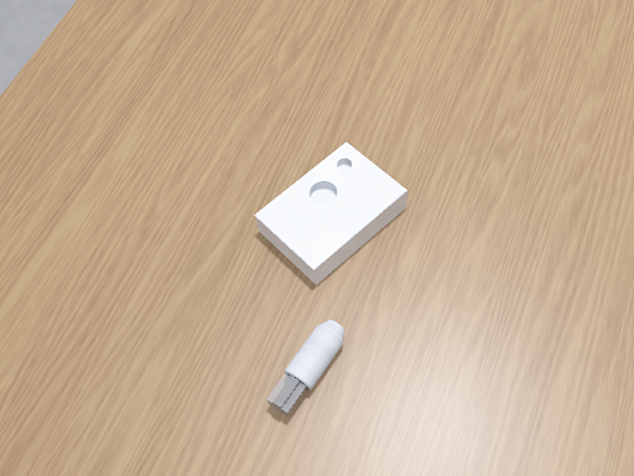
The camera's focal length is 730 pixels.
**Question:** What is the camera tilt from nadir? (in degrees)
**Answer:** 31 deg.

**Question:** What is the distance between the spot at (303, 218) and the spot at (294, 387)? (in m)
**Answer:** 0.09 m.

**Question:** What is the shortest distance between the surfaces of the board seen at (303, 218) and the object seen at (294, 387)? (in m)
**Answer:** 0.02 m.

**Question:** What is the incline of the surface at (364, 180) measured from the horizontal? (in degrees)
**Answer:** 0 deg.

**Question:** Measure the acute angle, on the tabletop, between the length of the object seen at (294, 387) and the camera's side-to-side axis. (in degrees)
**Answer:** 55 deg.

